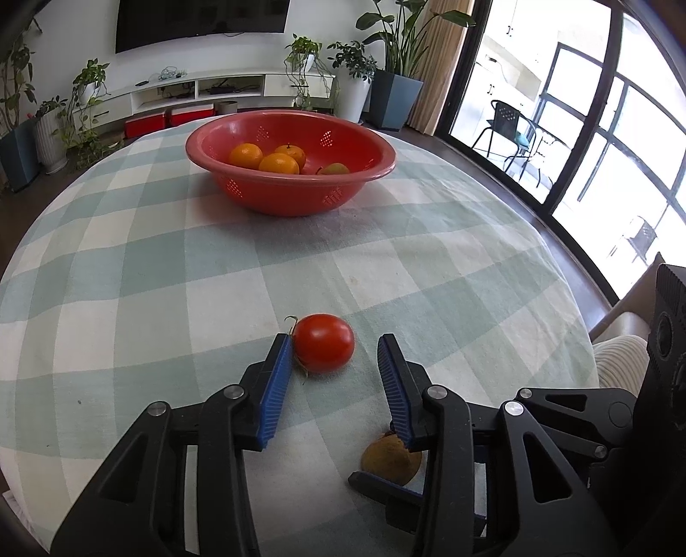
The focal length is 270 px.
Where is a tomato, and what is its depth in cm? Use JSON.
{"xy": [324, 342], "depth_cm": 12.2}
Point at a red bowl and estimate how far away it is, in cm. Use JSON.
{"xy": [292, 193], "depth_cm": 17.7}
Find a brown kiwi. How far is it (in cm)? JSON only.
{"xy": [390, 459], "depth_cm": 9.2}
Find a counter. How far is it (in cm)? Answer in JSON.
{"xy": [129, 266], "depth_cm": 15.2}
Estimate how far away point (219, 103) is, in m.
1.56
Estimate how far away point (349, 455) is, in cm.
10.8
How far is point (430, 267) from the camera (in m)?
0.21
